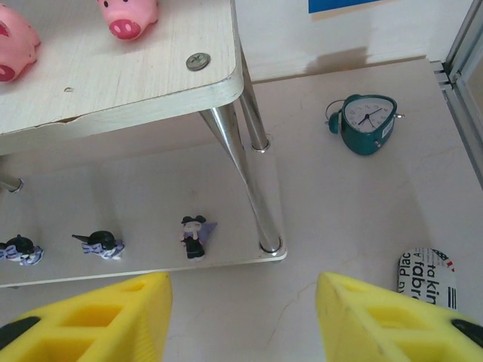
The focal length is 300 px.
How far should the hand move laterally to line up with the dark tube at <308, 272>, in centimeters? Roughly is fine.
not found
Locate a dark figurine and estimate the distance from the camera (centimeters).
<195, 235>, 38cm
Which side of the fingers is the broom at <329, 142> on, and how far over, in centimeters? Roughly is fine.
no broom in view
